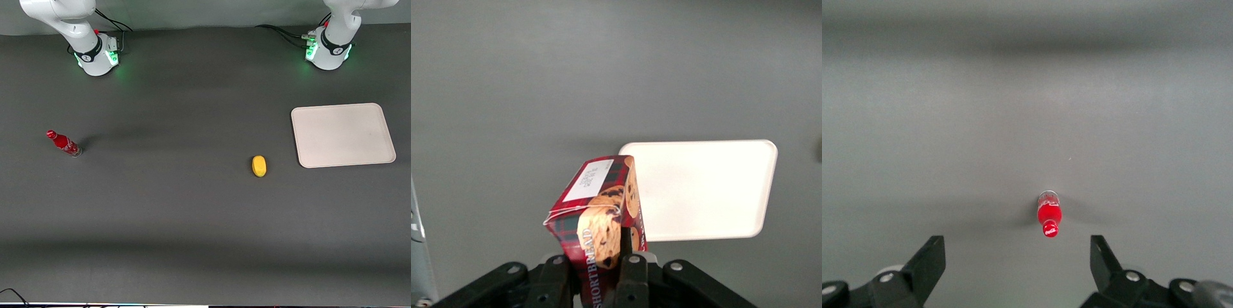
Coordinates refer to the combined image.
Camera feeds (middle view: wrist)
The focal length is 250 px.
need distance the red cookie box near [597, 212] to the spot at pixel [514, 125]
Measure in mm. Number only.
497

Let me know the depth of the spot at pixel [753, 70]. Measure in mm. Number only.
541

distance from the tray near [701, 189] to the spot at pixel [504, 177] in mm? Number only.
475

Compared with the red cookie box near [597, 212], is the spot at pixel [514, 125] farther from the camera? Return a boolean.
true

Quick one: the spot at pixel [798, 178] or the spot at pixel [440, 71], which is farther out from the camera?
spot at pixel [798, 178]

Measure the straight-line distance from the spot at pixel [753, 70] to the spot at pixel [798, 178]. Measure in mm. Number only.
304

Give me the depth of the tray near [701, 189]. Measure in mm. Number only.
618

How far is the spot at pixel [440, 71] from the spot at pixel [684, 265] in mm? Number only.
603

